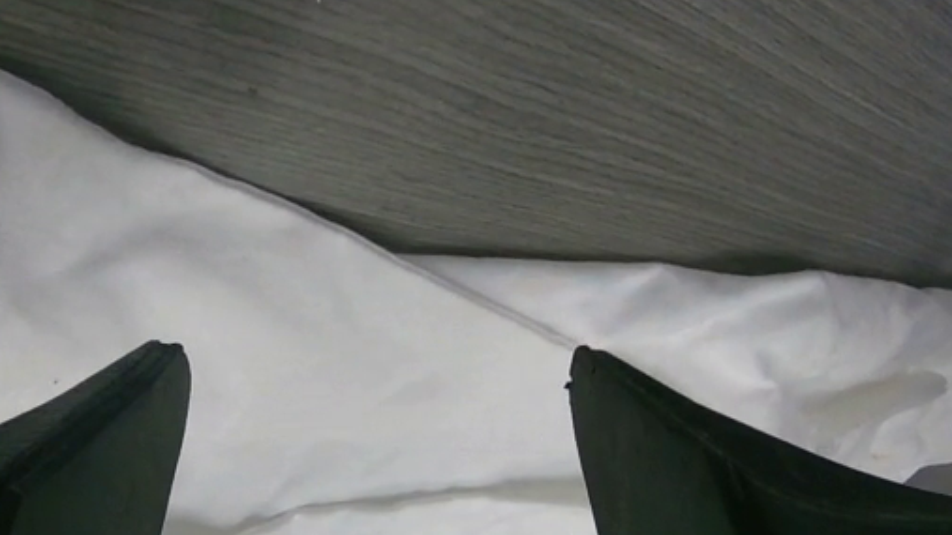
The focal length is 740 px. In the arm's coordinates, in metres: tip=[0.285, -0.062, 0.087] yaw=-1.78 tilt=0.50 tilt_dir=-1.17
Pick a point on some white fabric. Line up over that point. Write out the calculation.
White fabric: at (382, 505)
Going straight down, the gripper lands at: (270, 196)
Error right in the picture ≈ 0.033 m
Error up in the picture ≈ -0.151 m
Picture right, in the arm's axes = (cos(yaw), sin(yaw)) = (cos(-1.78), sin(-1.78)) = (-0.208, -0.978)
Picture up, in the arm's axes = (-sin(yaw), cos(yaw)) = (0.978, -0.208)
Move = error right × picture right + error up × picture up = 0.033 × (-0.208, -0.978) + (-0.151) × (0.978, -0.208) = (-0.155, -0.001) m
New position = tip + move = (0.285, -0.062) + (-0.155, -0.001) = (0.130, -0.063) m
Distance to move = √((-0.155)² + (-0.001)²) = 0.155 m
Lined up before moving (within 0.02 m)? 0.155 ≥ 0.02, so no
